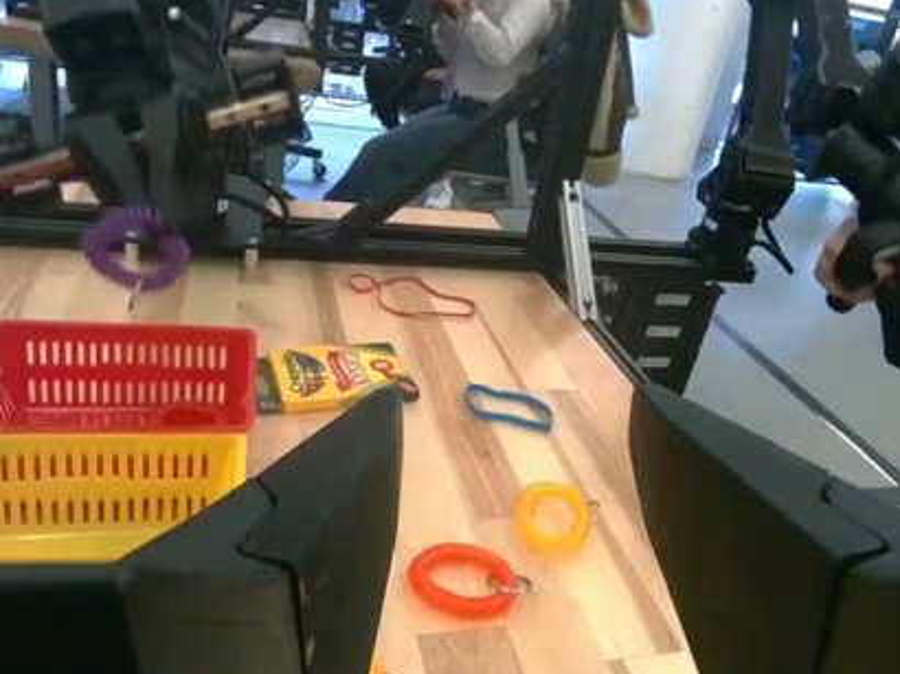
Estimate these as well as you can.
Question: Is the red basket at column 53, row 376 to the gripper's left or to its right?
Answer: left

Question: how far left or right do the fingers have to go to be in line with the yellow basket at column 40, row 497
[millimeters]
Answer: left 218 millimetres

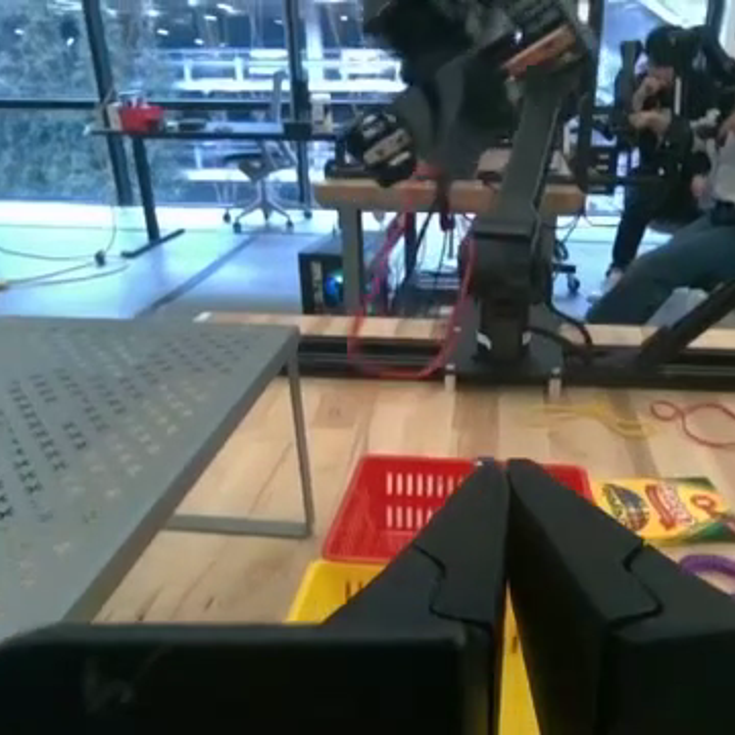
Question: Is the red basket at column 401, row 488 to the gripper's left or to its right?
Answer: left

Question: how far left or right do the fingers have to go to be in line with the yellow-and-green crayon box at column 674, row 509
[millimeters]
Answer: right 151 millimetres

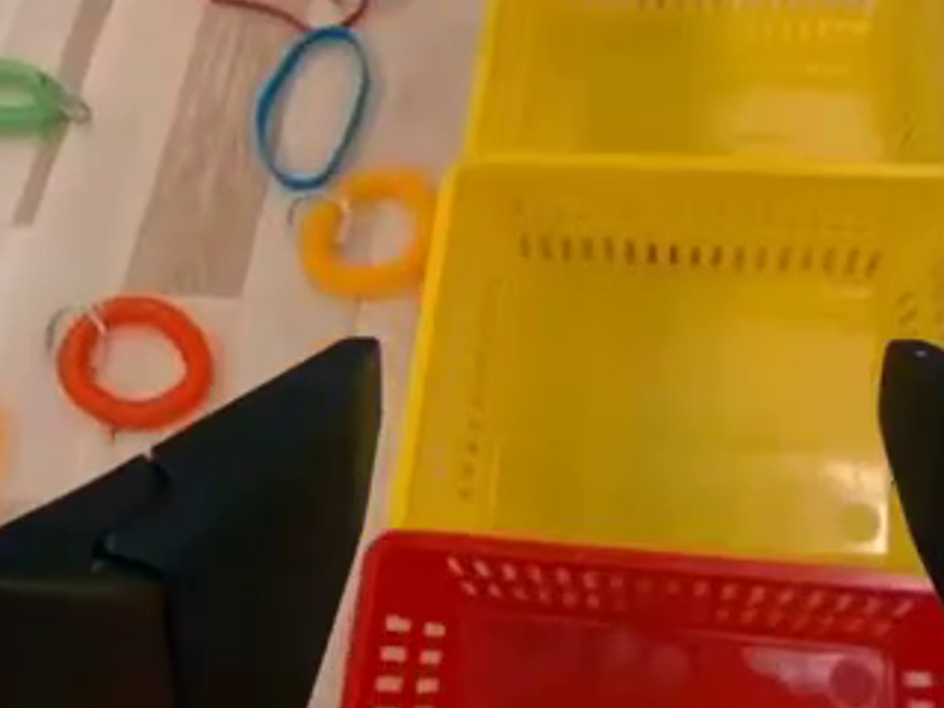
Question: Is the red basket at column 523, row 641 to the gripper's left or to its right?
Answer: left

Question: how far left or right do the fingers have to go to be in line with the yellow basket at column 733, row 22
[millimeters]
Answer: right 62 millimetres

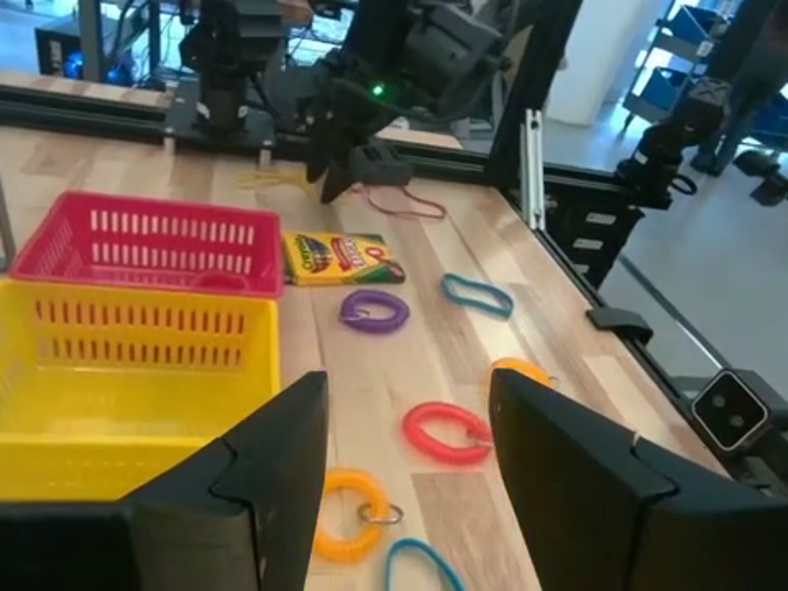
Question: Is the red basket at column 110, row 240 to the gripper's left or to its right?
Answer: left

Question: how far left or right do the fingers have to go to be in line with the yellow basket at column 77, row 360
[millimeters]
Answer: left 185 millimetres

